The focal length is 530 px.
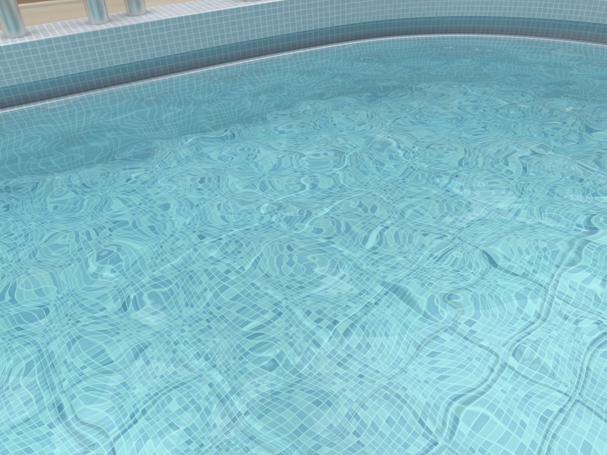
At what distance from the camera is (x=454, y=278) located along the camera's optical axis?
59.2 inches

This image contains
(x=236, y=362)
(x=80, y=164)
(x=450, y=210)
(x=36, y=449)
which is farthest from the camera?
(x=80, y=164)

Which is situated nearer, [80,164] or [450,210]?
[450,210]

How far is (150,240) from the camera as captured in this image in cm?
174

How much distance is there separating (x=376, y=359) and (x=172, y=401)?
0.49 metres

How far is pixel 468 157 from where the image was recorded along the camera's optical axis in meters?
2.11

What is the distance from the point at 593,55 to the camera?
309 centimetres

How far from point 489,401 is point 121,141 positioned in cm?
193

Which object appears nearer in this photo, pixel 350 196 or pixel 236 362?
pixel 236 362

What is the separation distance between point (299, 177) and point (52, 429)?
1220 mm

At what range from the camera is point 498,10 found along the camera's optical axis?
3424 millimetres

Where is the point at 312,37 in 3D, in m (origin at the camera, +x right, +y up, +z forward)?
(0.06, 1.28, 3.53)

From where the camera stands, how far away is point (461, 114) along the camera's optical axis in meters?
2.47

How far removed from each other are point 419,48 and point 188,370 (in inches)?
110

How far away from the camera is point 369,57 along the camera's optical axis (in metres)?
3.28

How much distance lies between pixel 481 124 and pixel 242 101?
1.20 metres

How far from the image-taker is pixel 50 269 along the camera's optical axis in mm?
1633

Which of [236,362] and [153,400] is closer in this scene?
[153,400]

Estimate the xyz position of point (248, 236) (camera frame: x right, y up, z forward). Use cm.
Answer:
(-18, -3, 173)

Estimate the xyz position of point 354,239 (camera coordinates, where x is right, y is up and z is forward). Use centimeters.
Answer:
(16, -4, 169)

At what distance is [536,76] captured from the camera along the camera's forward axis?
2.85 metres

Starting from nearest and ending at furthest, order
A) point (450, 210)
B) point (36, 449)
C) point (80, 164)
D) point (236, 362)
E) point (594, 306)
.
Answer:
point (36, 449) → point (236, 362) → point (594, 306) → point (450, 210) → point (80, 164)

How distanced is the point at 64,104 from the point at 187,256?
5.56ft
